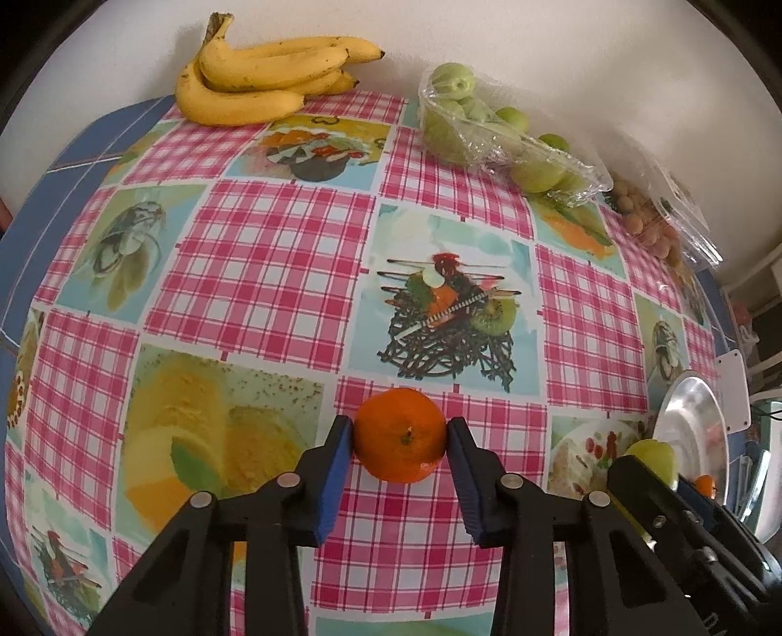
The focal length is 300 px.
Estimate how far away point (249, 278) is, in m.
0.151
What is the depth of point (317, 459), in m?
0.088
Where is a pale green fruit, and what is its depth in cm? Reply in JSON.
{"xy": [519, 122], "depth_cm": 22.2}
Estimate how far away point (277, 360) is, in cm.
14.0
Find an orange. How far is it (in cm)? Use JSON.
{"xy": [397, 427], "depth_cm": 10.6}
